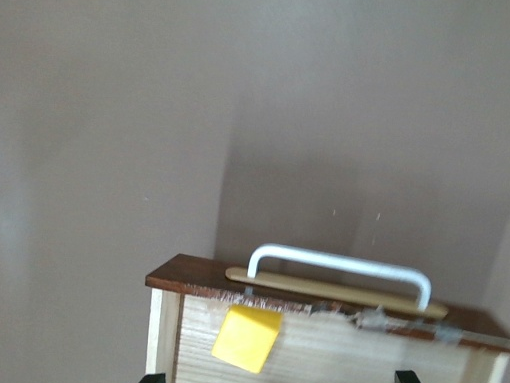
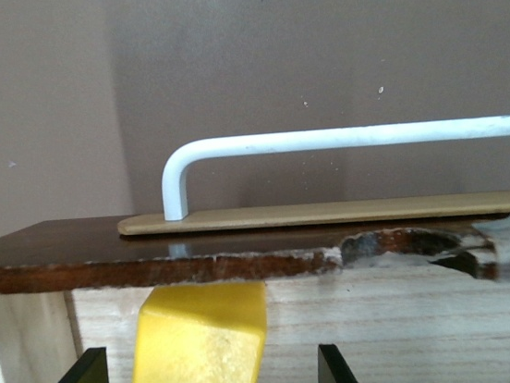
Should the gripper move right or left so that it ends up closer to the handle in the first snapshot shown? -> right
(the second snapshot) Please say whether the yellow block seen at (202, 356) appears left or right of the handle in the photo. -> left
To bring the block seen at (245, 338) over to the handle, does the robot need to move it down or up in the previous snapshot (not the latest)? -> up
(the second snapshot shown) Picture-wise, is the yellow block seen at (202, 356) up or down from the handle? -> down
